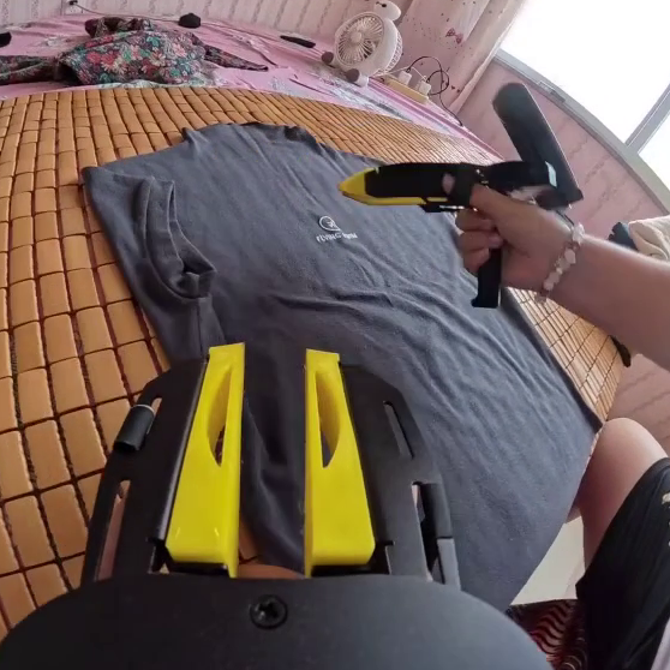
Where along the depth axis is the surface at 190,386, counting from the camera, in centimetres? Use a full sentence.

The surface at 190,386 is at a depth of 9.2 cm.

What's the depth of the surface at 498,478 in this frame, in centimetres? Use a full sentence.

The depth of the surface at 498,478 is 25.9 cm.

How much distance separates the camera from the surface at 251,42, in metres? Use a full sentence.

From where the picture was taken, the surface at 251,42 is about 0.809 m away.

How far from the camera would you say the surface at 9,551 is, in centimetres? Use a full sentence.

Along the camera's viewing axis, the surface at 9,551 is 9.3 cm out.

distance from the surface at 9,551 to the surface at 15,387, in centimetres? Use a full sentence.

The surface at 9,551 and the surface at 15,387 sit about 9.6 cm from each other.

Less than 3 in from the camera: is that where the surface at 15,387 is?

no

